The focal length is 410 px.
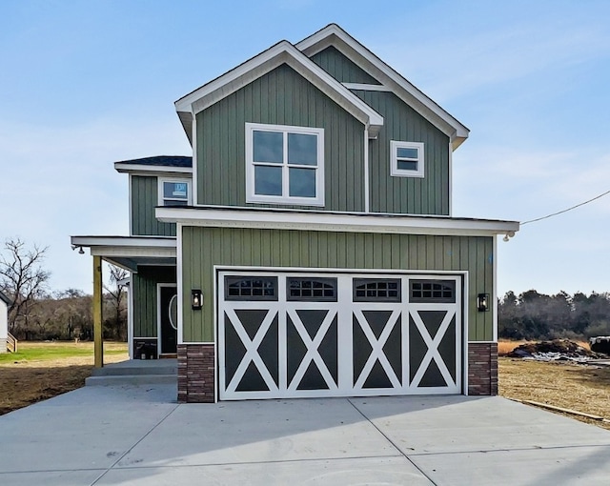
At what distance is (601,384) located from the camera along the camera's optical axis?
11.1 meters

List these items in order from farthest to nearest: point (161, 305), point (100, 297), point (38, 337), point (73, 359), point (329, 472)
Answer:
point (38, 337) > point (73, 359) > point (161, 305) > point (100, 297) > point (329, 472)

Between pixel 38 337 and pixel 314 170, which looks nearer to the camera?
pixel 314 170

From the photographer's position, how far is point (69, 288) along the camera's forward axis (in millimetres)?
45812

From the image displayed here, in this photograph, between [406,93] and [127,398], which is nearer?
[127,398]

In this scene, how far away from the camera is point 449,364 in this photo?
8.18 metres

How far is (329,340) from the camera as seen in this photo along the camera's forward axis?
789 centimetres

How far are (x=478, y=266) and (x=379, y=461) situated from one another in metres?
4.99

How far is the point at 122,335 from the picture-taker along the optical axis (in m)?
34.1

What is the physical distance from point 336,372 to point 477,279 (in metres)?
3.32

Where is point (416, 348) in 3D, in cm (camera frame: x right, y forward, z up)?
(220, 812, -207)

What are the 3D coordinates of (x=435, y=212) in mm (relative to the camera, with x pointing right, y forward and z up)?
(3071, 9766, 709)

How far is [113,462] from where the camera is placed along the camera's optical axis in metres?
4.50

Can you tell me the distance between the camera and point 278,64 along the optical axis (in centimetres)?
868

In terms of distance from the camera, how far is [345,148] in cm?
897

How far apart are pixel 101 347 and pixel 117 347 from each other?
18.6 metres

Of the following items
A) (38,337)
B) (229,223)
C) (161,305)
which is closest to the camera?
(229,223)

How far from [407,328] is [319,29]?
726 centimetres

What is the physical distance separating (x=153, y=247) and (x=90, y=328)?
28480 millimetres

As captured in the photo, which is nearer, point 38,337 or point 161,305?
point 161,305

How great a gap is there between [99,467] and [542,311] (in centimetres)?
3916

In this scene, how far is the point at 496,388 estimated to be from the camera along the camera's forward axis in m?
8.12

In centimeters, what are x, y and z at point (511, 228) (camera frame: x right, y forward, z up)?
(405, 811, 29)
